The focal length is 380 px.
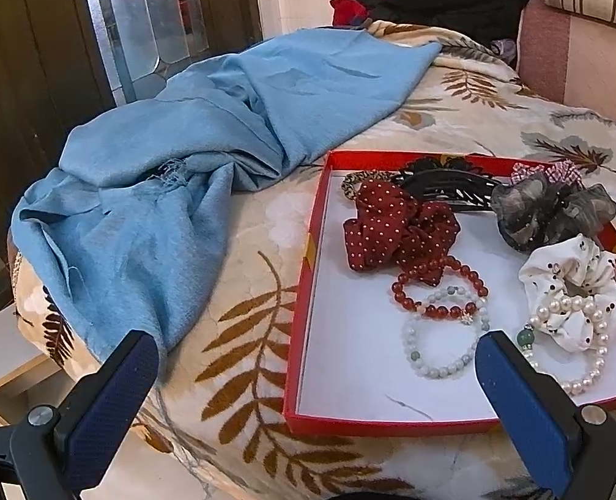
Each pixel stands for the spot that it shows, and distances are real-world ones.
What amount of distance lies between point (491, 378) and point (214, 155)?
0.305m

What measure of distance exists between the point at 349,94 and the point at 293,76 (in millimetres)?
105

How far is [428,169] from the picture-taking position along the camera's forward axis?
29.4 cm

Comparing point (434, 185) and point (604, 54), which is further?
point (604, 54)

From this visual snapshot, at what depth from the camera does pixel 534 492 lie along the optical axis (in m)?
0.152

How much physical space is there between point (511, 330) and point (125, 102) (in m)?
0.994

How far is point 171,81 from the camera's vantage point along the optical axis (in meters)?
0.643

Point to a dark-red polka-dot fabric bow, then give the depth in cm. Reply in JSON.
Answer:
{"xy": [396, 231], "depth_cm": 24.3}

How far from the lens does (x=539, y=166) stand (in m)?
0.313

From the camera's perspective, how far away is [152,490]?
1.905ft

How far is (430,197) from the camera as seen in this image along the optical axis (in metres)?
0.292

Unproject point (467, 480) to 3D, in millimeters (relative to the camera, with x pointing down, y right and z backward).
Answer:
(132, 88, -170)

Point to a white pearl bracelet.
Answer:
(574,354)

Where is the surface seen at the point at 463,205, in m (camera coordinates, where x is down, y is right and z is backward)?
(-0.037, 0.135, -0.305)

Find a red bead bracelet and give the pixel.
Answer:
(436, 289)

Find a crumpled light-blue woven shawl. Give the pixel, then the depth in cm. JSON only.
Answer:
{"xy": [197, 157], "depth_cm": 33.3}

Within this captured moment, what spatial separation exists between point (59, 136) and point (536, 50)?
1.071 metres

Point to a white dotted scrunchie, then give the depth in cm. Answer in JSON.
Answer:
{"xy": [574, 293], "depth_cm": 21.5}

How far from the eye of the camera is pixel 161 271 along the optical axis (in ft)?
0.902

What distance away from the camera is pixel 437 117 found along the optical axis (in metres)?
0.466

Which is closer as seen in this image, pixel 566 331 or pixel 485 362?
pixel 485 362

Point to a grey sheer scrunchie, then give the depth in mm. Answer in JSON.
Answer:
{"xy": [547, 209], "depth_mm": 247}

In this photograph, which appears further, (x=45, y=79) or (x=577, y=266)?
(x=45, y=79)
